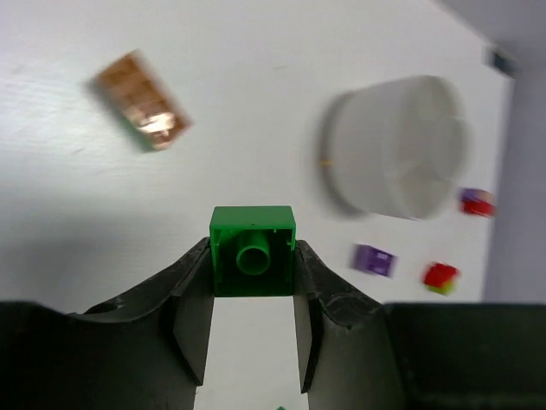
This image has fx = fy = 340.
Query: What distance is the spot at (264,54) from the camera at in millimeters?
Result: 312
Query: Of the two, the spot at (219,180) and the spot at (434,33), which one is farther back?
Result: spot at (434,33)
Query: What distance is the spot at (330,164) from the camera at in millimeters?
Result: 383
Query: Which has the larger depth value, the spot at (384,165) or the spot at (417,255)?
Result: spot at (417,255)
Query: Camera-to-spot at (388,102) range in millimeters?
Result: 329
